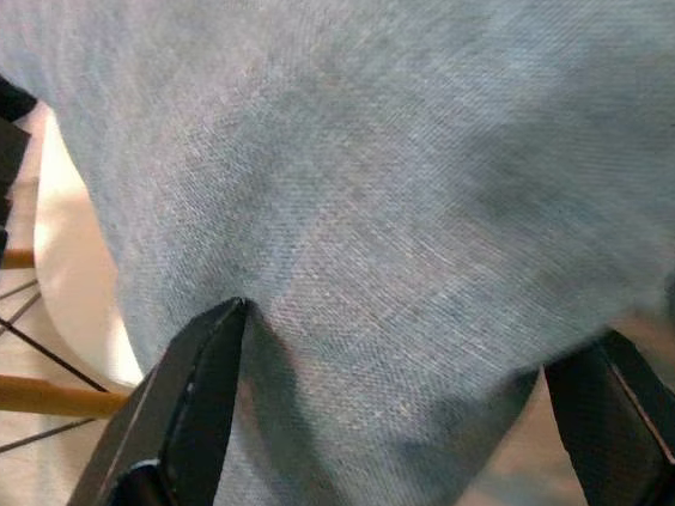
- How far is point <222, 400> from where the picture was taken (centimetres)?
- It's about 9.4 centimetres away.
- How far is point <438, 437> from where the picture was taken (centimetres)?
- It's about 8.3 centimetres away.
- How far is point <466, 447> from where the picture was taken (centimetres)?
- It's about 8.4 centimetres away.
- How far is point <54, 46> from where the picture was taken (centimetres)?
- It's about 15.4 centimetres away.
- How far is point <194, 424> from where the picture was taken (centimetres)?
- It's about 7.7 centimetres away.
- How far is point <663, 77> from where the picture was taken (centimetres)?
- It's about 6.4 centimetres away.
